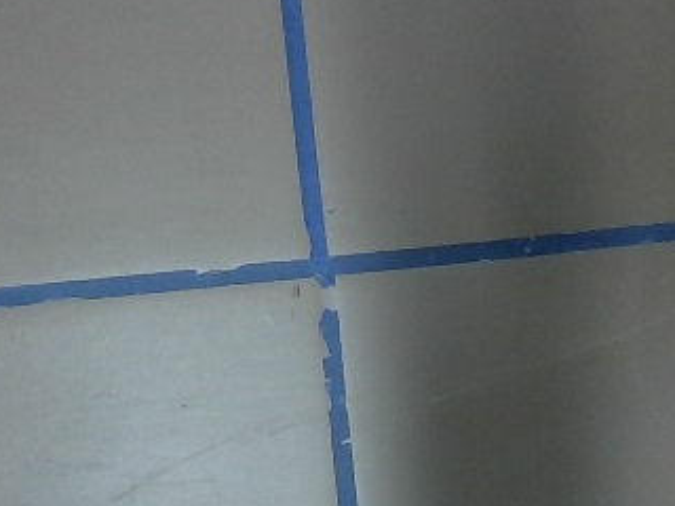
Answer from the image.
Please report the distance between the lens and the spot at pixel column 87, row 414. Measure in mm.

502 mm

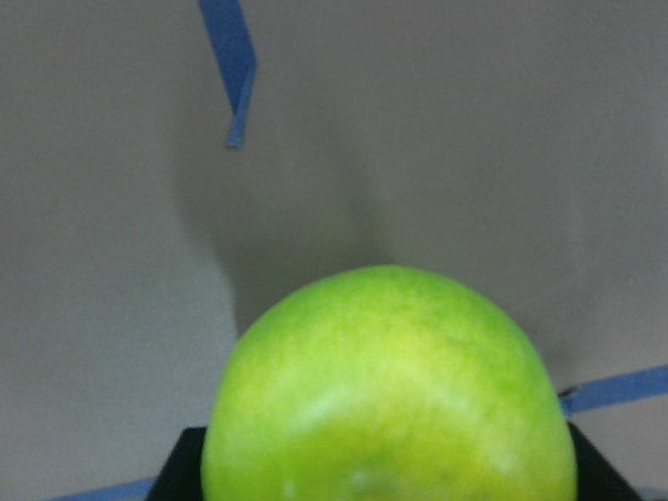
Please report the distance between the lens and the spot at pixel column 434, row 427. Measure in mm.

111 mm

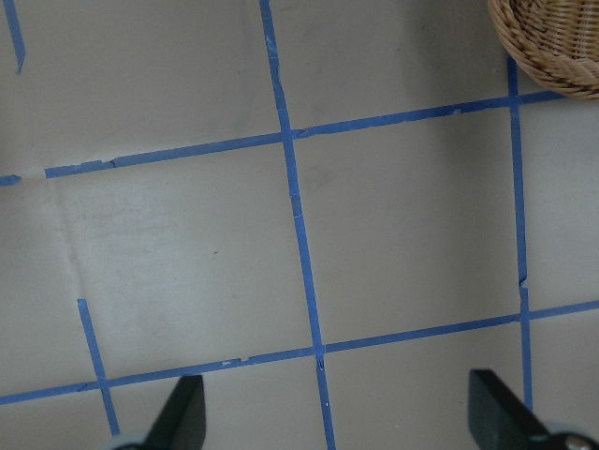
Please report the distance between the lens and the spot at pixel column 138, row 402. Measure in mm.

495 mm

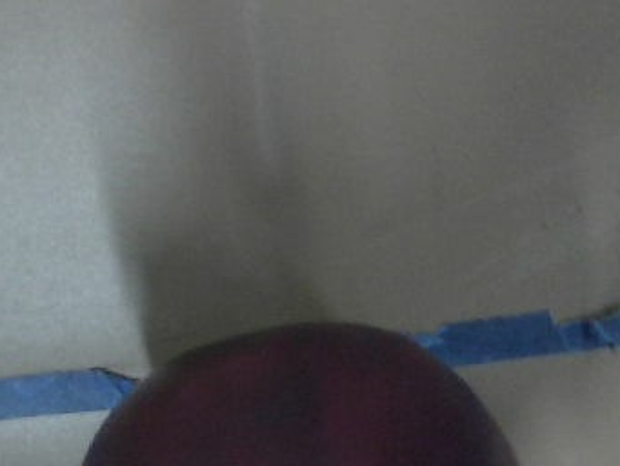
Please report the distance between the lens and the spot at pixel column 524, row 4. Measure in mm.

152 mm

